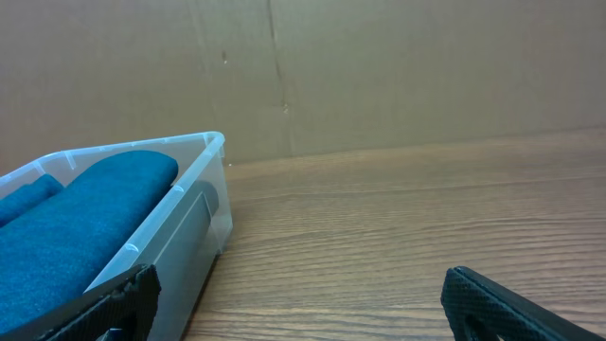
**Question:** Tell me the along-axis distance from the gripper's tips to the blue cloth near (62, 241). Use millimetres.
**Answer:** 116

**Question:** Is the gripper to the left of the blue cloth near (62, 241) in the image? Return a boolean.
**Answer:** false

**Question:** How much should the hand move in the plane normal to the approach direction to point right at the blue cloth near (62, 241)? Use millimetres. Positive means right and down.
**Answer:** [-184, 76]

